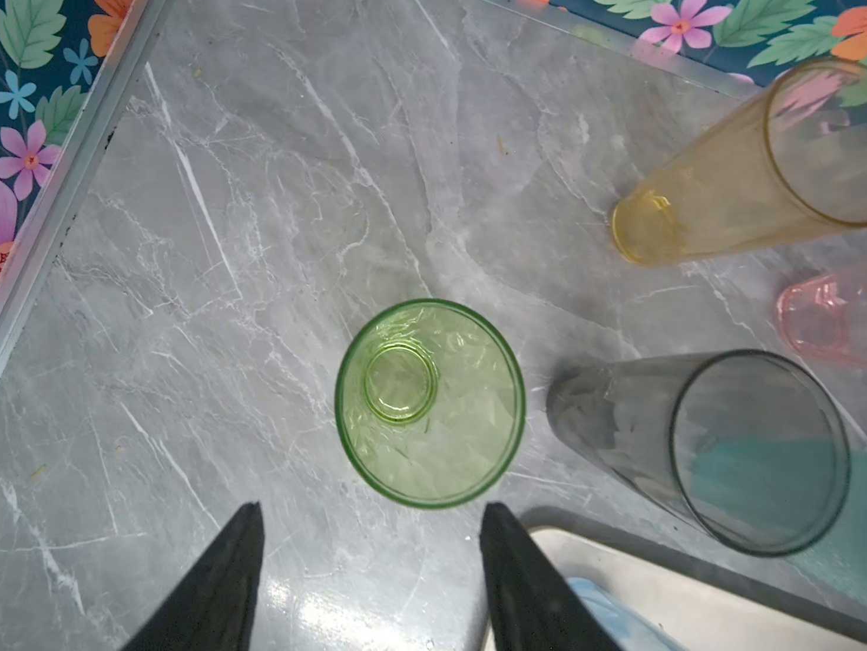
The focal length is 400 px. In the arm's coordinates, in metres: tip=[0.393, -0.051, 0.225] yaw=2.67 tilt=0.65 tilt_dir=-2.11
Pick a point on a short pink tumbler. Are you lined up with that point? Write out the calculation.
Short pink tumbler: pixel (844, 330)
Where the gripper would land if it went straight down: (362, 464)
Error right in the image ≈ 0.360 m
Error up in the image ≈ 0.066 m
Image right, in the arm's axes = (cos(yaw), sin(yaw)) = (cos(2.67), sin(2.67)) = (-0.891, 0.454)
Image up, in the arm's axes = (-sin(yaw), cos(yaw)) = (-0.454, -0.891)
Move = error right × image right + error up × image up = 0.360 × (-0.891, 0.454) + 0.066 × (-0.454, -0.891) = (-0.351, 0.105) m
Goal = tip + move = (0.393, -0.051) + (-0.351, 0.105) = (0.042, 0.054) m
Distance to move = √((-0.351)² + 0.105²) = 0.366 m
Lined up (within 0.02 m)? 0.366 ≥ 0.02, so no
